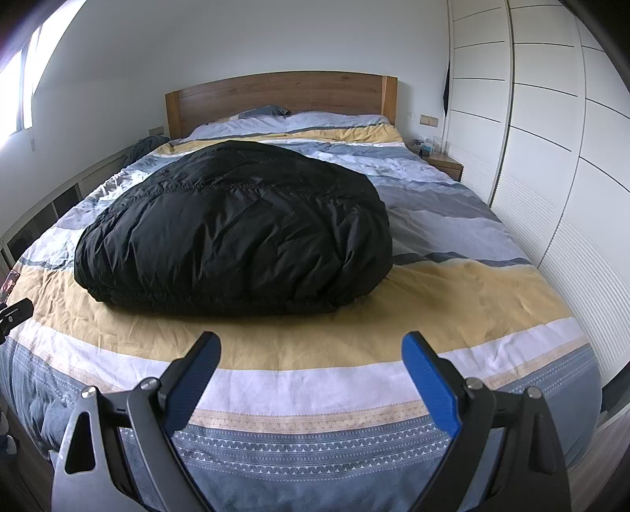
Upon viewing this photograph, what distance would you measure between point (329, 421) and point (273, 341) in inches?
4.63

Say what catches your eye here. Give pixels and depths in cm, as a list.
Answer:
- black puffer jacket [236,232]: 26.3 cm

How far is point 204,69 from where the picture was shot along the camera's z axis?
1.312 m

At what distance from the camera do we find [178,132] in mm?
1603

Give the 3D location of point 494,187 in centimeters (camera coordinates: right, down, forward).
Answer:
(119.1, -50.6, 119.1)

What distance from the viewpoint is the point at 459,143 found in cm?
148.4

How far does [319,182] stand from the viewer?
1.248 ft

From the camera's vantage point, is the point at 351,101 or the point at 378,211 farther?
the point at 351,101

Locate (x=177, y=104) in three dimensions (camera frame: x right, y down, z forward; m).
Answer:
(-1.121, -1.337, 1.452)

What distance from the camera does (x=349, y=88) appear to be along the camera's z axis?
4.747ft

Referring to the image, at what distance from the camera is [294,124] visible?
1.395 metres

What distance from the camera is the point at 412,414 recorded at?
203 mm

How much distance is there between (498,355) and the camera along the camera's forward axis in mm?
246

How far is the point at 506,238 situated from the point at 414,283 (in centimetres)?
39.8

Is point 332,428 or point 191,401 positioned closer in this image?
point 191,401

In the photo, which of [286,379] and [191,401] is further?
[286,379]

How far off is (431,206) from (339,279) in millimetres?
468

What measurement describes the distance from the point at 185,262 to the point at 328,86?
1.812m
